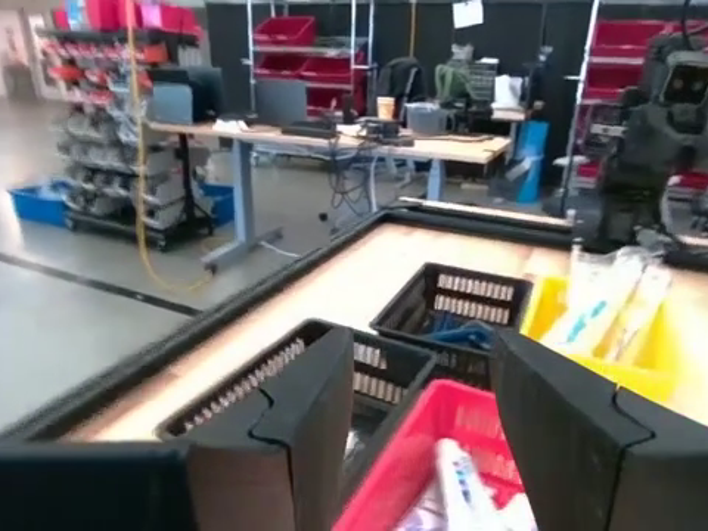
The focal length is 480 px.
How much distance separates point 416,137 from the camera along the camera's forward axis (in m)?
2.388

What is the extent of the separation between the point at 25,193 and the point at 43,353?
208.0 cm

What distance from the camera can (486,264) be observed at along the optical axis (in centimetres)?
65.2

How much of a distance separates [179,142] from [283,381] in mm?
3282

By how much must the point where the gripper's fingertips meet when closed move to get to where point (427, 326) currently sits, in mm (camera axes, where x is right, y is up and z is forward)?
(58, -42, 373)

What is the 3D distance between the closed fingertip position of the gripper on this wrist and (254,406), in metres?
0.049

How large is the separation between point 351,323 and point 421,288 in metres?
0.081

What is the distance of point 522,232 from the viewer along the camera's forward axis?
2.433 ft

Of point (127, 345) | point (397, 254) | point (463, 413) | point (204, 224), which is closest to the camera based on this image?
point (463, 413)

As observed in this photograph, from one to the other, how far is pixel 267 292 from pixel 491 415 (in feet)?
1.038

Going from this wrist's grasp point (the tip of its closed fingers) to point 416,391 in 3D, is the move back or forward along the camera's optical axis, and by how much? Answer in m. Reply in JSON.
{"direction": "forward", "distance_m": 0.200}

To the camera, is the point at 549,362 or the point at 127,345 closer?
the point at 549,362

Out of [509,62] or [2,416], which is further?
[509,62]

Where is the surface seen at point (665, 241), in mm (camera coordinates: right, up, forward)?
(454, 36, 666)

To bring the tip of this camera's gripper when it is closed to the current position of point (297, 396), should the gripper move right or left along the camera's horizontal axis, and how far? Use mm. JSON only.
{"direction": "left", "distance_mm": 25}

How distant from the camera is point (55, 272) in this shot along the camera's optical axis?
2821 mm

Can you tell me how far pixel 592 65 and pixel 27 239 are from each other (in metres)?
4.536

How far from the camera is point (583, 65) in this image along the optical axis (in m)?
4.004

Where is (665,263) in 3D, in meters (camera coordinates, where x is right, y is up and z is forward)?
(0.450, 0.003, 0.659)

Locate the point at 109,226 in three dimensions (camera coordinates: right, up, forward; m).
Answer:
(-1.612, 0.258, 3.250)

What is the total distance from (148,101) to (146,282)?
99.2 centimetres

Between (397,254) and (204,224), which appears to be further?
(204,224)

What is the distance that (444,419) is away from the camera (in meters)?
0.301

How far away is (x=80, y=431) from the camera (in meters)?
0.348

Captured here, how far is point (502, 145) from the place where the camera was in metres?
2.386

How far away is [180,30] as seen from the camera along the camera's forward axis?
8.902 ft

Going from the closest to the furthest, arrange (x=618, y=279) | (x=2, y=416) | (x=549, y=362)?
(x=549, y=362) < (x=618, y=279) < (x=2, y=416)
